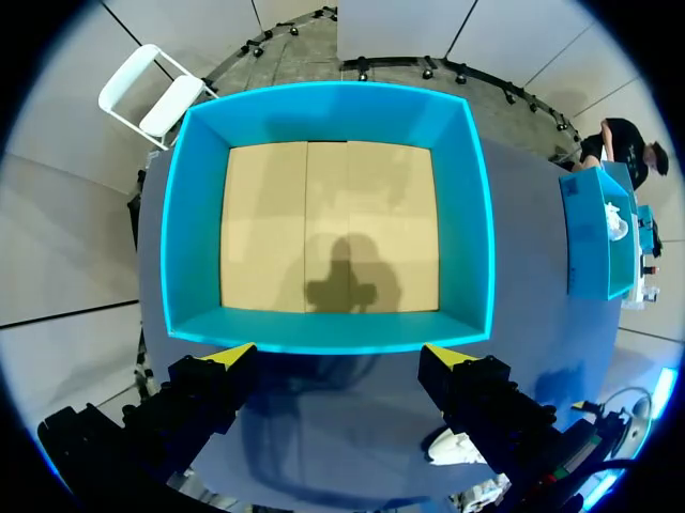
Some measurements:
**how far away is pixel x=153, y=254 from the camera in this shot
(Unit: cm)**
34.2 cm from the camera.

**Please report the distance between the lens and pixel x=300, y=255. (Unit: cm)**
I'd say 33.9 cm.

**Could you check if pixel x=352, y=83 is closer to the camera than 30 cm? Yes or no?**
yes

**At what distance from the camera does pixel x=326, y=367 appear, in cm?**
About 34.3 cm from the camera.

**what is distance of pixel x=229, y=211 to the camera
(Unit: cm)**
I'd estimate 33.8 cm.

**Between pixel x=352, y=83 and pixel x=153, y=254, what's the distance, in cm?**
The distance is about 45.8 cm.

